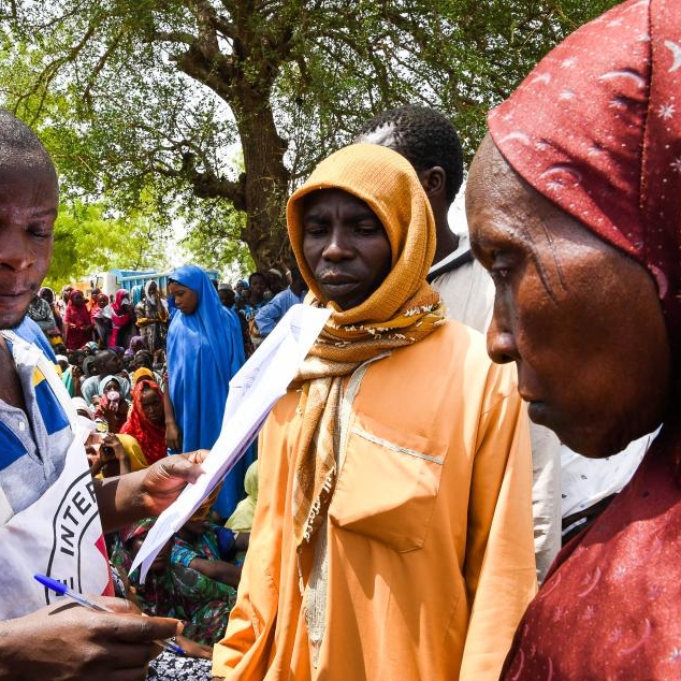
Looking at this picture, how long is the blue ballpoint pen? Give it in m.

0.142 metres

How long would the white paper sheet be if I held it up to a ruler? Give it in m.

0.299 metres

